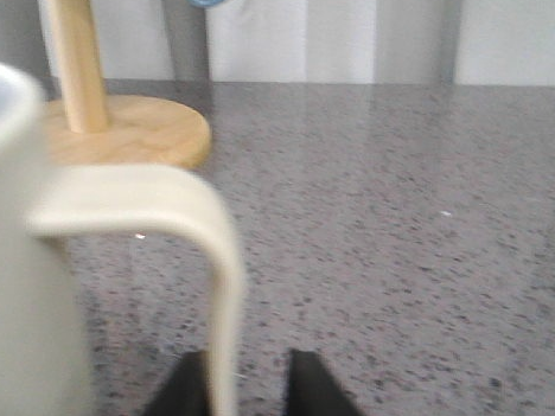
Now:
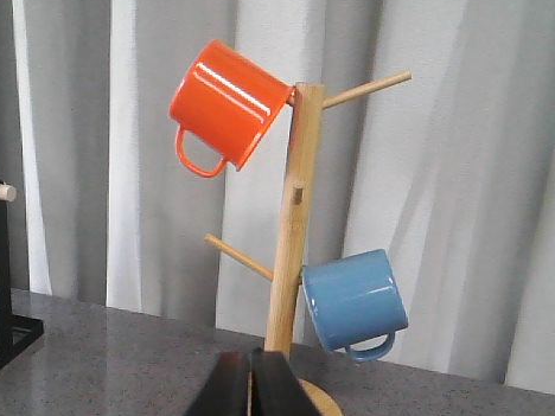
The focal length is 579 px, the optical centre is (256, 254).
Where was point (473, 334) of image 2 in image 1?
[405, 17]
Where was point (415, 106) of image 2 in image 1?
out of view
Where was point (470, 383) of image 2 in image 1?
[404, 88]
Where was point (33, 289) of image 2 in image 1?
out of view
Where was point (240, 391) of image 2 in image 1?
on the gripper
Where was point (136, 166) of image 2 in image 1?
out of view
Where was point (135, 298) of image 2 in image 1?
out of view
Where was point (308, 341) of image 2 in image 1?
[180, 75]
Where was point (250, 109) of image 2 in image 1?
out of view
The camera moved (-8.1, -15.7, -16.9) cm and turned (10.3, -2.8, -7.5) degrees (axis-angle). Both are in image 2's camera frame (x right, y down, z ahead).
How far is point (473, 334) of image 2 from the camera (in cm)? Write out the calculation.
In image 1: (405, 17)
Lens distortion: small
Without the rotation = (405, 17) rotated by (-10.3, 2.8, 7.5) degrees = (449, 151)
Parallax in y = 151 - 334 = -183 px
Pixels from centre = 151 - 254 = -103 px
Depth = (focal length * move down - pixels from centre * move ahead) / parallax = (579 * (-15.7) - (-103) * (-16.9)) / (-183) = (-9090.3 - 1740.7) / (-183) = -10831 / (-183) = 59.2 cm
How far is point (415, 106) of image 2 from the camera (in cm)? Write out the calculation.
In image 1: out of view, so can't triangulate
Estimated depth ≈ 51.8 cm
